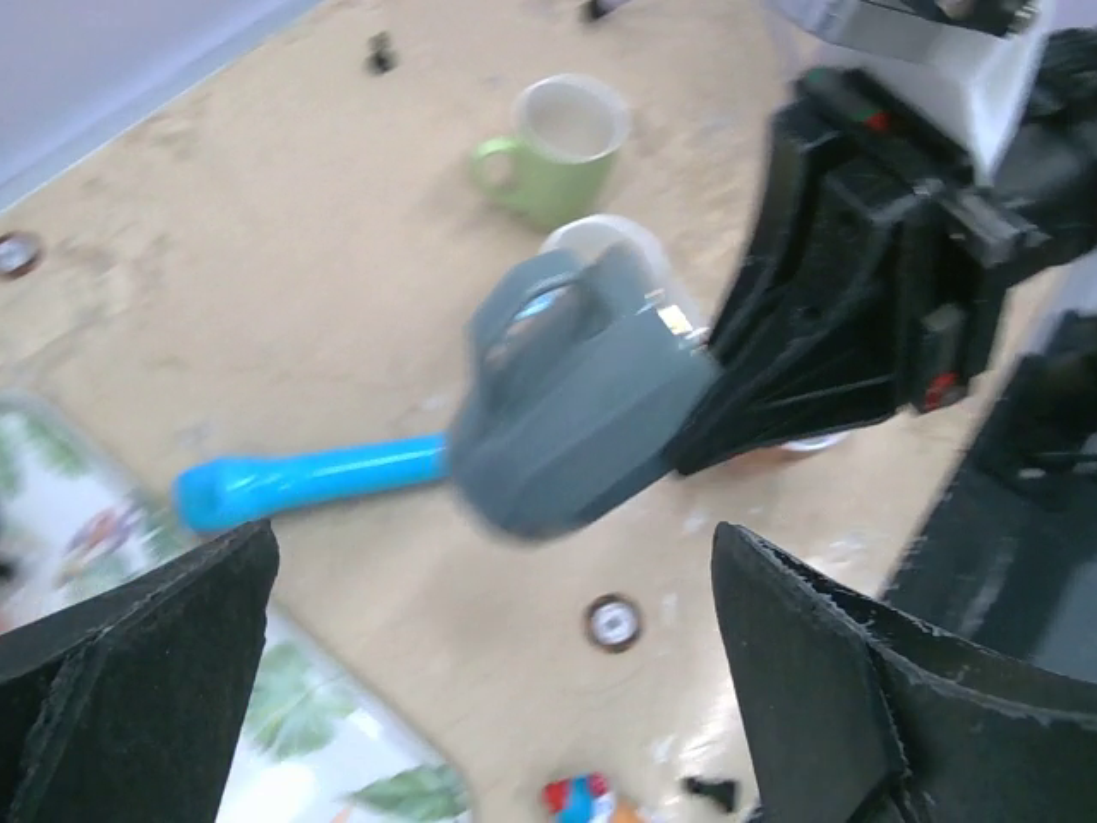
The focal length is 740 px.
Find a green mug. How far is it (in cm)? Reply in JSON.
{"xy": [573, 120], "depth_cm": 58.7}
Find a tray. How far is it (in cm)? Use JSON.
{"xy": [331, 762], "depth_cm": 45.0}
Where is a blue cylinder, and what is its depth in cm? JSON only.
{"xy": [235, 489], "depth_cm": 46.5}
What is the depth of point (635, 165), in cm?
66.6
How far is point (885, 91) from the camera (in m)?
0.187
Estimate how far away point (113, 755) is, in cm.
8.9
